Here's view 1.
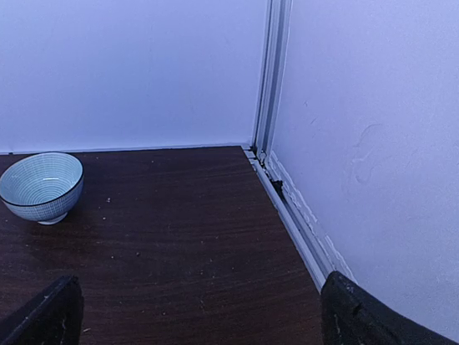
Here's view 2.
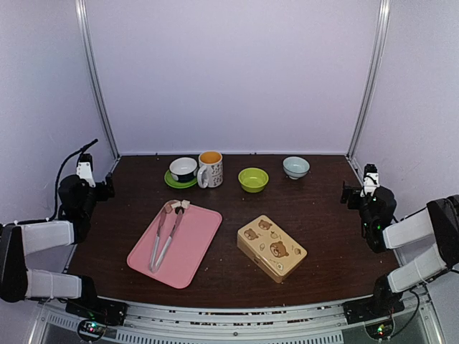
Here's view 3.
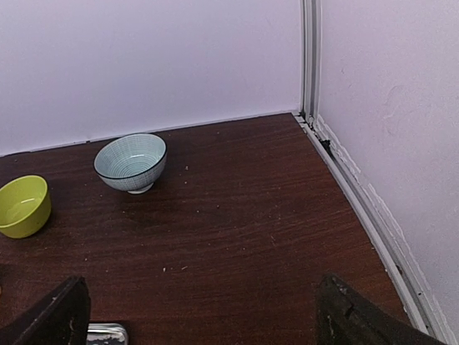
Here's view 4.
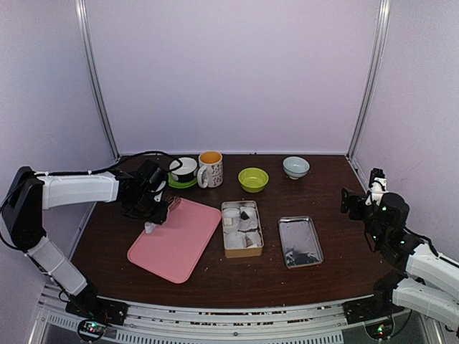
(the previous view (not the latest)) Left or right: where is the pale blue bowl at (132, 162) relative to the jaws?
left
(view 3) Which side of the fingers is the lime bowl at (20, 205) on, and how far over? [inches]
left: 11.6 inches
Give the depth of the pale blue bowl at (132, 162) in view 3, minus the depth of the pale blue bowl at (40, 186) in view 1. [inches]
4.3 inches
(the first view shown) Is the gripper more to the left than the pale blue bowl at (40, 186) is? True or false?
false
